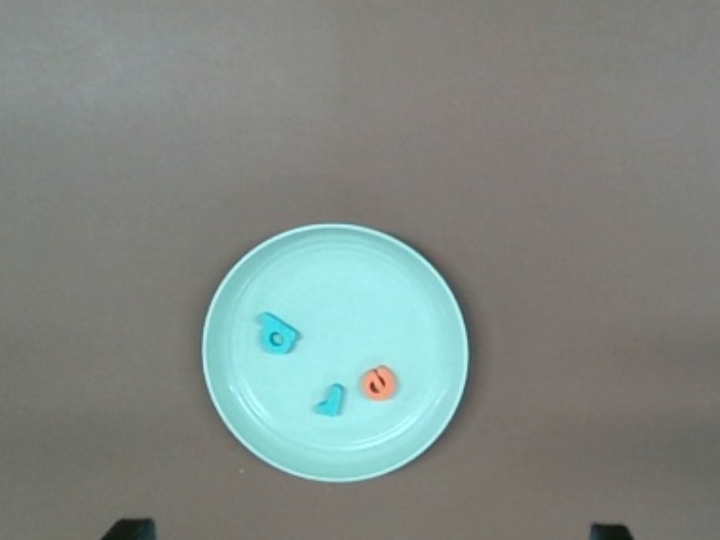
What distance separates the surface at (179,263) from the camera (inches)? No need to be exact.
23in
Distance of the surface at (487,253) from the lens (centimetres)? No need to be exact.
55cm
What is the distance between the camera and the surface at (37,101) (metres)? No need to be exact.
0.58m
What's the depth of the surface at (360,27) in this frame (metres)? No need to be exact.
0.54m
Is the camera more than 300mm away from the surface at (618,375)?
Yep
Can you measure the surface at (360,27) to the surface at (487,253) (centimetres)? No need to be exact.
19cm
